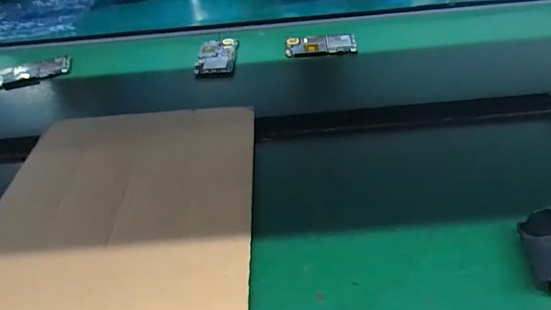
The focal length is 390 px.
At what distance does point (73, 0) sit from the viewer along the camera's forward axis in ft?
3.083

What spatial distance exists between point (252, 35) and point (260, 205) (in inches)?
16.08

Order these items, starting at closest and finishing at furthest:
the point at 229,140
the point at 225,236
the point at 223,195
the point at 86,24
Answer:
the point at 225,236 < the point at 223,195 < the point at 229,140 < the point at 86,24

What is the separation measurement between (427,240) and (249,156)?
225mm

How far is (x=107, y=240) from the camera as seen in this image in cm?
41.0

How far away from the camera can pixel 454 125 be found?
552 mm

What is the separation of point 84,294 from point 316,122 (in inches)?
13.04

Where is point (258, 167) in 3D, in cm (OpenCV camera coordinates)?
(-2.0, 1.5, 47.6)

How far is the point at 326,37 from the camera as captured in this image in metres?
0.716

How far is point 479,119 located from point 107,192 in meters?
0.499

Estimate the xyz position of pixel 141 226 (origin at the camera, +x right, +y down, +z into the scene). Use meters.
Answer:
(-0.143, 0.077, 0.421)

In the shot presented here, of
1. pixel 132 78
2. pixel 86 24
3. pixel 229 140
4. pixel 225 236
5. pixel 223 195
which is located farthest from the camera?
pixel 132 78

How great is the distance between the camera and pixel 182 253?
15.54 inches

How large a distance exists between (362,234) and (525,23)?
62.5 centimetres

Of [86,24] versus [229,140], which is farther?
[86,24]

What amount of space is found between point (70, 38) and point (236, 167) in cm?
54.5

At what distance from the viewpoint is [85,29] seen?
0.834m

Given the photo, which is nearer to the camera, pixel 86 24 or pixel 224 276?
pixel 224 276

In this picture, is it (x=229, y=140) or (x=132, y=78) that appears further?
(x=132, y=78)

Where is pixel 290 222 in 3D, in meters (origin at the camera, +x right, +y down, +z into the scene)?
(0.016, 0.072, 0.419)

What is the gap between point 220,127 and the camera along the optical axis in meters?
0.530

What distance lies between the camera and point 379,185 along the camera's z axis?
484 millimetres

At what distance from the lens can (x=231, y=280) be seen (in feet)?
1.200
